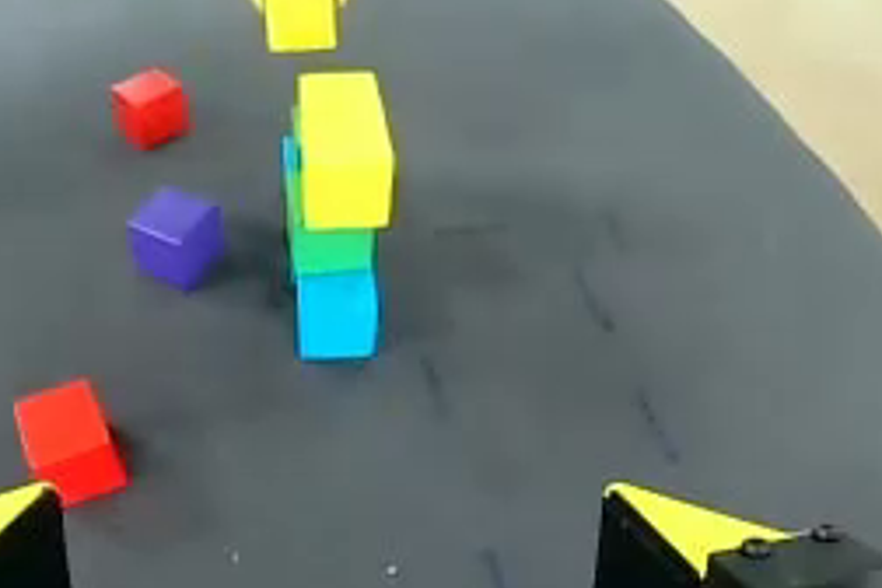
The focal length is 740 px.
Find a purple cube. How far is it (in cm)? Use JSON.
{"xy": [176, 229], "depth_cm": 31.1}
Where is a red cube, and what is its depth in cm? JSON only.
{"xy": [61, 421], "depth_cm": 23.5}
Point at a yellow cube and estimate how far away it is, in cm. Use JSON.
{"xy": [348, 155], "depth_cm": 25.0}
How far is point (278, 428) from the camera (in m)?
0.273
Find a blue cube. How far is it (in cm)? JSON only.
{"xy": [341, 306], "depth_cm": 28.6}
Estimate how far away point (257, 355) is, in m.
0.299
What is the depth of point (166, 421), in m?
0.273
